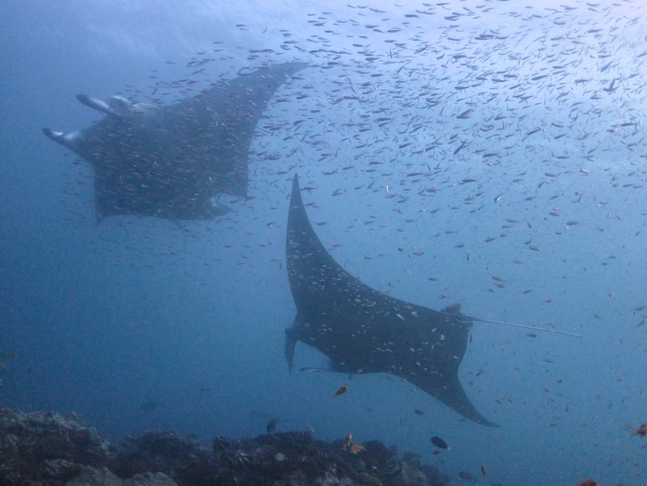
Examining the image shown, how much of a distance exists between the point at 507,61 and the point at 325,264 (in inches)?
687

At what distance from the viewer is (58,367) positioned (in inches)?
1953

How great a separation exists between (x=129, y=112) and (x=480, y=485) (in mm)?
25588

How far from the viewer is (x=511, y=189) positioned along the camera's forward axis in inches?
1564

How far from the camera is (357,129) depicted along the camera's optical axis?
2963 centimetres

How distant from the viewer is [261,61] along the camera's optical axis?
23978mm

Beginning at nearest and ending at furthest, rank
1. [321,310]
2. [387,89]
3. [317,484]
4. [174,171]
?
1. [317,484]
2. [321,310]
3. [174,171]
4. [387,89]

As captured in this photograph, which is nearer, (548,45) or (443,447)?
(443,447)

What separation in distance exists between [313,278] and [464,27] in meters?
15.9

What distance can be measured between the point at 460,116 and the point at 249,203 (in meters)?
50.9

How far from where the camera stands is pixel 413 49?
20.5 meters

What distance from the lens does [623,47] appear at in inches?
727

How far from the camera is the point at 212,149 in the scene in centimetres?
1081

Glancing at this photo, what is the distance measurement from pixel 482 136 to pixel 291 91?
1365cm

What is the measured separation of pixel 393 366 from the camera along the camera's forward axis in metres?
8.32

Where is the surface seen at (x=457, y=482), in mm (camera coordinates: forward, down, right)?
(19178, 11395, 6376)

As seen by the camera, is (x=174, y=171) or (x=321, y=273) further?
(x=174, y=171)

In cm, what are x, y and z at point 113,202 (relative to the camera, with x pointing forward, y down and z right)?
(1139, -118, -607)

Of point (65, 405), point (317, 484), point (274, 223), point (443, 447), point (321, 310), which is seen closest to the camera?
point (317, 484)

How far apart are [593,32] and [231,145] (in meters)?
17.6

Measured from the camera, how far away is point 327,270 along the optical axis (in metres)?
8.86

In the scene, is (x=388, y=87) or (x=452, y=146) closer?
(x=388, y=87)

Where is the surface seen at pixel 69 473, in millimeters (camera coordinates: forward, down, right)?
(4296, 2524, -2787)
